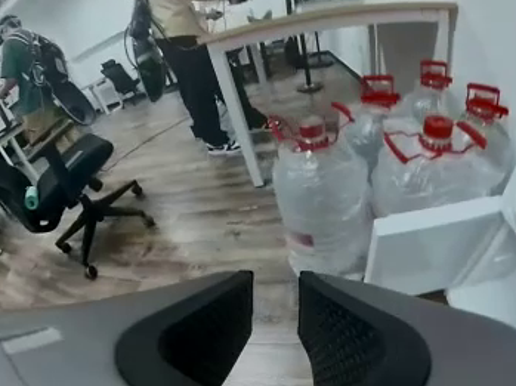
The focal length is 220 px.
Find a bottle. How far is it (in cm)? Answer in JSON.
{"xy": [323, 190], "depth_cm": 51.6}
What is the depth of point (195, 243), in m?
0.959
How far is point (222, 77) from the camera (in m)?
0.857
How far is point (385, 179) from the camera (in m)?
0.502
